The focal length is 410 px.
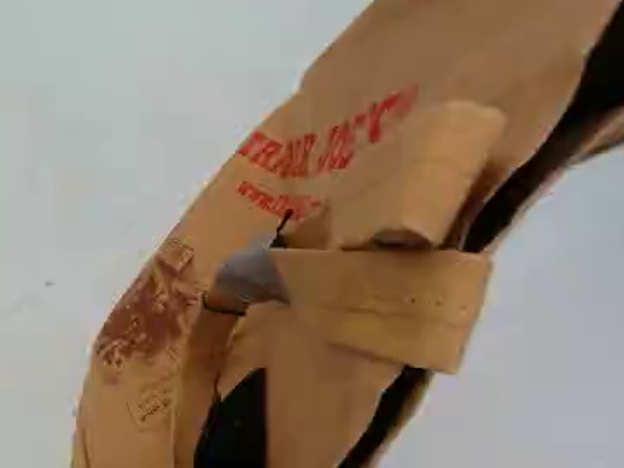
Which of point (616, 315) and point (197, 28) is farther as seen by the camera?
point (197, 28)

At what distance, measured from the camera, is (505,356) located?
0.820 meters

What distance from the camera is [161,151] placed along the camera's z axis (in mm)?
983

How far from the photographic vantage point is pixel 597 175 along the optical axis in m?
0.982

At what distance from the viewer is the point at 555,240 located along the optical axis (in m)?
0.920

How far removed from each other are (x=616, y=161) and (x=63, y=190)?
1.214 m

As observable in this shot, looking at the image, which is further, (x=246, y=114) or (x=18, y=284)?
(x=246, y=114)

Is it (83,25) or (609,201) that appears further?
(83,25)

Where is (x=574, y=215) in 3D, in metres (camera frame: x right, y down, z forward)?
(0.537, -0.030, 0.944)

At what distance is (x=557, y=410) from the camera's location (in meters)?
0.783

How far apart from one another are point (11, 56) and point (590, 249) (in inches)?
56.48

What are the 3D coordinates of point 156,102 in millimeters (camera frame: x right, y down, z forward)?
(-376, -307, 1036)

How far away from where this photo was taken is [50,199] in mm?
926

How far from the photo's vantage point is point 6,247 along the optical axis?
0.873 m

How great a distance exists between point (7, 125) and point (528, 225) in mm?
1214

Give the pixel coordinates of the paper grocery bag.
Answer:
(152,323)

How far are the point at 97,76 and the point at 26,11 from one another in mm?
316

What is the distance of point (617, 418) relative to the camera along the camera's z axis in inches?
30.77
